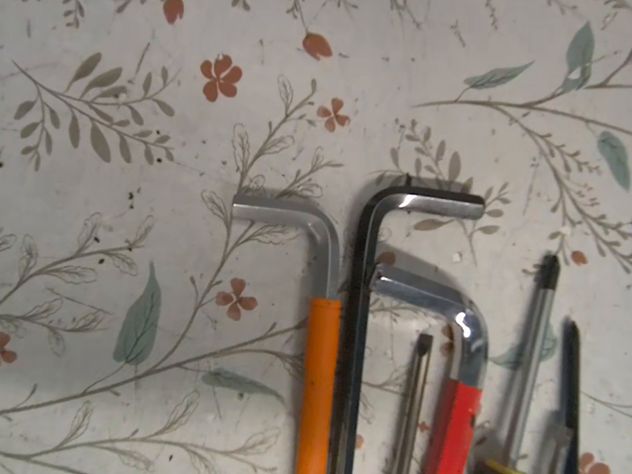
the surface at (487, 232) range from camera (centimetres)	17.0
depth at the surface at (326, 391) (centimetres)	14.3
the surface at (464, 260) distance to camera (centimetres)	16.7
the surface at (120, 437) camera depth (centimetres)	13.9
